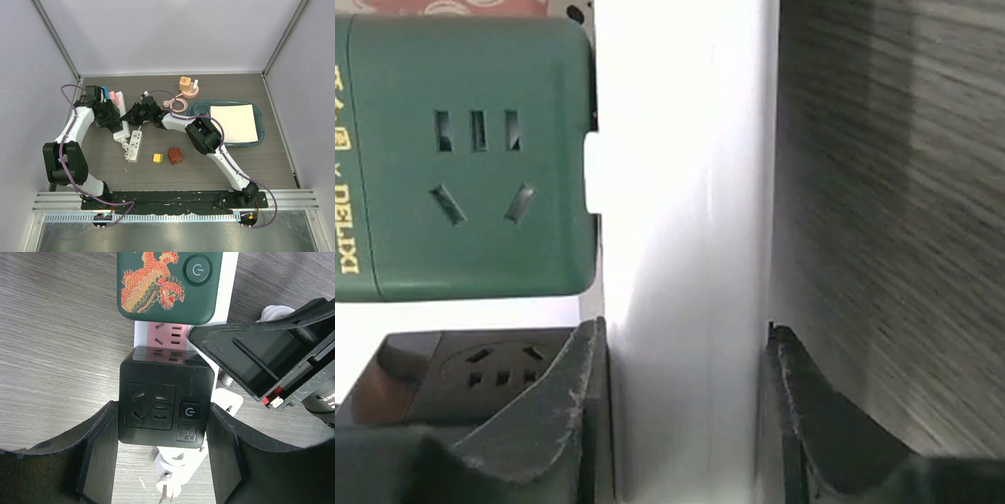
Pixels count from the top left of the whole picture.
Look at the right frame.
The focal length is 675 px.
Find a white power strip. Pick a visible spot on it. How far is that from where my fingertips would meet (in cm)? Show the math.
Where the fingertips would meet: at (699, 335), depth ≈ 14.9 cm
White power strip: at (684, 100), depth ≈ 10.6 cm
Forward = object depth - fingertip depth = 10.6 - 14.9 = -4.3 cm
Right of the fingertips ≈ -0.2 cm
Down from the fingertips ≈ -4.2 cm
Distance = √(forward² + right² + down²) = √((-4.3)² + (-0.2)² + (-4.2)²) = 6.0 cm
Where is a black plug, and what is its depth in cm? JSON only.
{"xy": [470, 367], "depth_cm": 18.2}
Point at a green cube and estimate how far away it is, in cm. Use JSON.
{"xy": [435, 160], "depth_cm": 13.9}
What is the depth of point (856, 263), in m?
0.154
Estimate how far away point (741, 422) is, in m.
0.121
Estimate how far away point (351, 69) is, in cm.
13.4
